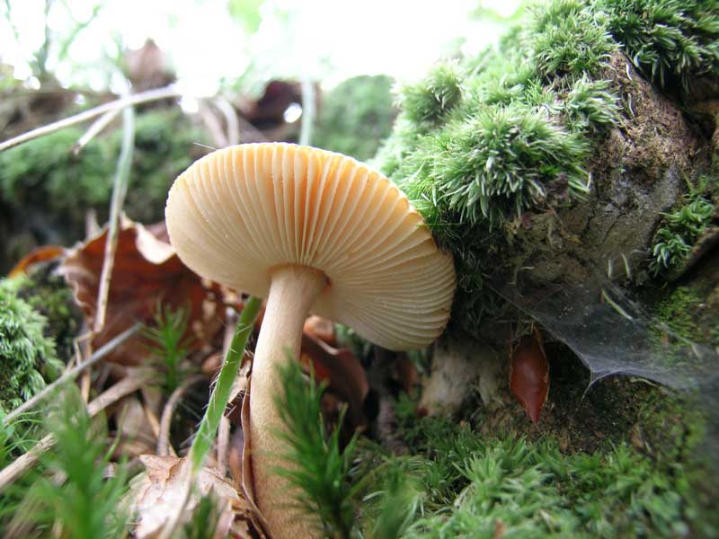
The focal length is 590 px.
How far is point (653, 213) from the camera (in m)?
0.121
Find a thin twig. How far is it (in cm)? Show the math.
Position in the image: (116, 215)
Edge pixels: (98, 331), (130, 107)
Apparent span = sqrt((130 - 98)**2 + (331 - 107)**2) = 226 px
Actual span ~ 6.9 cm
Depth = focal length * actual span / apparent span = 590 * 6.9 / 226 = 18.0 cm
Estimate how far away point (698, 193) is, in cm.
11.9
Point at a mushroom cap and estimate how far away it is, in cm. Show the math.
Position in the image: (316, 234)
Edge pixels: (179, 178), (451, 296)
Apparent span = sqrt((451 - 179)**2 + (296 - 178)**2) = 296 px
Actual span ~ 6.3 cm
Depth = focal length * actual span / apparent span = 590 * 6.3 / 296 = 12.6 cm
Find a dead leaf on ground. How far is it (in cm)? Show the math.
Position in the image: (140, 287)
Edge pixels: (65, 259), (221, 320)
Apparent span = sqrt((221 - 65)**2 + (320 - 259)**2) = 168 px
Actual span ~ 4.9 cm
Depth = focal length * actual span / apparent span = 590 * 4.9 / 168 = 17.2 cm
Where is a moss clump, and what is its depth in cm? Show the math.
Position in the image: (682, 229)
Edge pixels: (654, 274), (713, 180)
Apparent span = sqrt((713 - 654)**2 + (274 - 180)**2) = 111 px
Actual span ~ 2.2 cm
Depth = focal length * actual span / apparent span = 590 * 2.2 / 111 = 11.7 cm
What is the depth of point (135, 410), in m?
0.150
